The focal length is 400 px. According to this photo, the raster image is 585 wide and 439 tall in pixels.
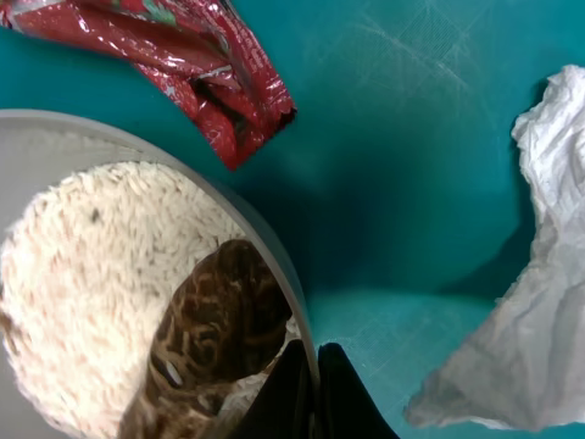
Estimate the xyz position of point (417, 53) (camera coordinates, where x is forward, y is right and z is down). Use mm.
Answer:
(107, 34, -46)

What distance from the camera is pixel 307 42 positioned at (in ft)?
0.366

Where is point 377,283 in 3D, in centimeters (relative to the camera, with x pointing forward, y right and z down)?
(12.0, 2.6, 2.0)

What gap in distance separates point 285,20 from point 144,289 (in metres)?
0.091

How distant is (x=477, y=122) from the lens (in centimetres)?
10.7

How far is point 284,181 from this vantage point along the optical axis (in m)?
0.120

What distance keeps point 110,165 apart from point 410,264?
0.094m

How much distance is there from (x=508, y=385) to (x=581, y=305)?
1.04 inches

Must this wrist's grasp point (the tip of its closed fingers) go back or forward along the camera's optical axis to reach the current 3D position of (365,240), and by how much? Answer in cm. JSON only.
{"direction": "forward", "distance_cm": 2.4}

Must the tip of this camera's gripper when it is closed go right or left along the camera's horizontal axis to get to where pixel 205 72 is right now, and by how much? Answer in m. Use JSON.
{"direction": "left", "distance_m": 0.027}

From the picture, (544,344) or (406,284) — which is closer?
(544,344)

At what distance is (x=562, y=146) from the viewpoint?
9.6 cm

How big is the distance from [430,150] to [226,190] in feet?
0.199

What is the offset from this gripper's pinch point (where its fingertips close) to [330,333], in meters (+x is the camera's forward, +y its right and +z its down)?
(0.031, 0.008, 0.002)

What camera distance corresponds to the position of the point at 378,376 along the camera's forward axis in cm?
12.6

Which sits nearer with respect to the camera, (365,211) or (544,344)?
(544,344)

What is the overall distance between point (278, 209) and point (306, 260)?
18mm

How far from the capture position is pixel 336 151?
11.6 cm

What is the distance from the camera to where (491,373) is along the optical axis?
0.086 meters

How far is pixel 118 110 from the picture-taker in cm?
12.5

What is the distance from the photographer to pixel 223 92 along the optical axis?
4.33 inches

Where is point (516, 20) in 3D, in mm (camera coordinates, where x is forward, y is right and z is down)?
(101, 60, -53)

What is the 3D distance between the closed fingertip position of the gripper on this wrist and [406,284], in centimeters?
4.1
